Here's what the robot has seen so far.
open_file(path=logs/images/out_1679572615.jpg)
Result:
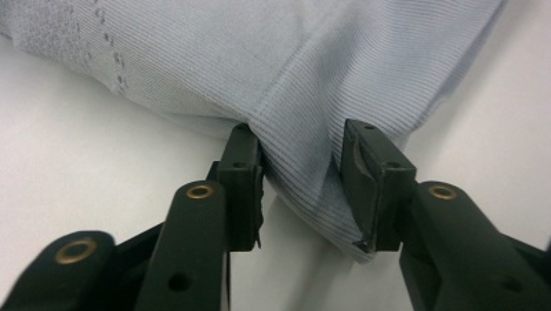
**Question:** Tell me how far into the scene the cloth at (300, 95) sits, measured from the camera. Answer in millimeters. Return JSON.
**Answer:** {"result_mm": 100}

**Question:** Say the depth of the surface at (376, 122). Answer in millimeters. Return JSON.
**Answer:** {"result_mm": 106}

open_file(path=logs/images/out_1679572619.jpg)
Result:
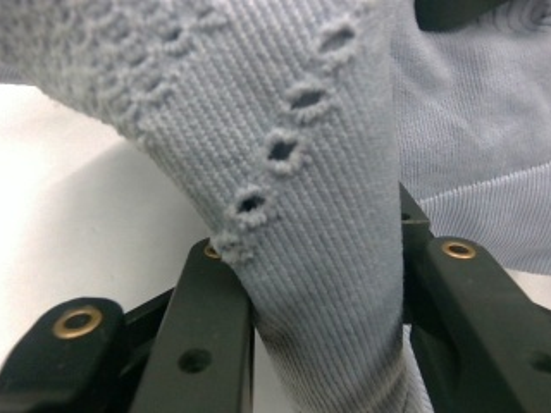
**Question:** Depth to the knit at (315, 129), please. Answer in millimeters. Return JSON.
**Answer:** {"result_mm": 56}

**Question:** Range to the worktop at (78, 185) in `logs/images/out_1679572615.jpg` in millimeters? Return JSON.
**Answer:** {"result_mm": 136}

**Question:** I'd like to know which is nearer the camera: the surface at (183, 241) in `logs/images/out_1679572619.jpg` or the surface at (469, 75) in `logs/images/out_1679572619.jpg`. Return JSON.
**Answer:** {"result": "surface at (469, 75) in `logs/images/out_1679572619.jpg`"}

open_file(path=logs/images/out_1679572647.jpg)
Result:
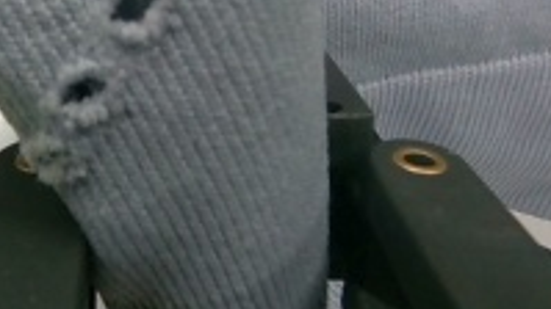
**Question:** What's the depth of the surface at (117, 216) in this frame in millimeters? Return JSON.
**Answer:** {"result_mm": 65}

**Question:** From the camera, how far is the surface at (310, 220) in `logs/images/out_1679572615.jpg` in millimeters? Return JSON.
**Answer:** {"result_mm": 98}

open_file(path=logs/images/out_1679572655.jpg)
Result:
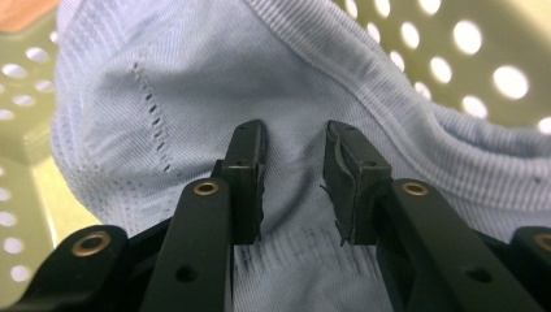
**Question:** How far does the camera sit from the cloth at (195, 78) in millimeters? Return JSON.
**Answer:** {"result_mm": 110}

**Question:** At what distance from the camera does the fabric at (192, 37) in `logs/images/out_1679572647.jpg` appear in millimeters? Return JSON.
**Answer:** {"result_mm": 57}

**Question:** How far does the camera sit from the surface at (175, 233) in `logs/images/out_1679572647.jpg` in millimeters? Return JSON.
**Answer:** {"result_mm": 67}

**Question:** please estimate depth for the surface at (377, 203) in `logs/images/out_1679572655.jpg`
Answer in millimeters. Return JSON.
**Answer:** {"result_mm": 80}

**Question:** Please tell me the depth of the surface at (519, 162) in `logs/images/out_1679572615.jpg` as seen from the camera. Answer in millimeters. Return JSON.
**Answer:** {"result_mm": 114}

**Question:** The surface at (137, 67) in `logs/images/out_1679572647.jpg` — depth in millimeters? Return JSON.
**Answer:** {"result_mm": 57}

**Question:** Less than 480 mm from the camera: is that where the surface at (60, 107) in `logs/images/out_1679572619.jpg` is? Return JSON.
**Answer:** {"result": true}

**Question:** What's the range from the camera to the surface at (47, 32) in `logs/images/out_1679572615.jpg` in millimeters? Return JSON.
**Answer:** {"result_mm": 120}

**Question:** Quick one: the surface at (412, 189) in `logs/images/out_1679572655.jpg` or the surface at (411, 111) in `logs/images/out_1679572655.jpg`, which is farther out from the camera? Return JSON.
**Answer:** {"result": "surface at (411, 111) in `logs/images/out_1679572655.jpg`"}

